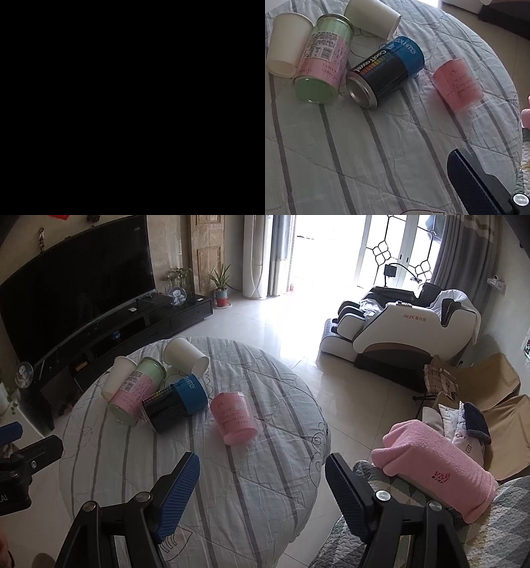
Operator: Find out if the pink cup at x=456, y=86 is farther than 80 cm from the camera
Robot: no
Operator: what's the real distance the pink cup at x=456, y=86 to the striped cloth at x=354, y=175
Use cm. A rough figure will do.
Robot: 19 cm
Operator: How distant is the black-and-blue can at x=385, y=70 from the pink-and-green can at x=325, y=59 (cm)? A rough figure will do.
Robot: 8 cm
Operator: Please tell me the depth of the pink-and-green can at x=325, y=59 as seen from the camera. Use cm. A rough figure will do.
Robot: 30 cm
